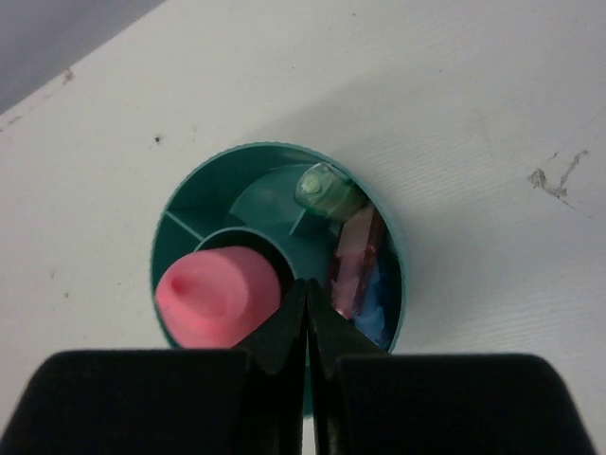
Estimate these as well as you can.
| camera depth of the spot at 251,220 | 26.9 cm |
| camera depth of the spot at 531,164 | 23.8 cm |
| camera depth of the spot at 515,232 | 24.3 cm |
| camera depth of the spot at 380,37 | 26.4 cm |
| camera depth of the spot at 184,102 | 31.9 cm |
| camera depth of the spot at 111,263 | 35.3 cm |
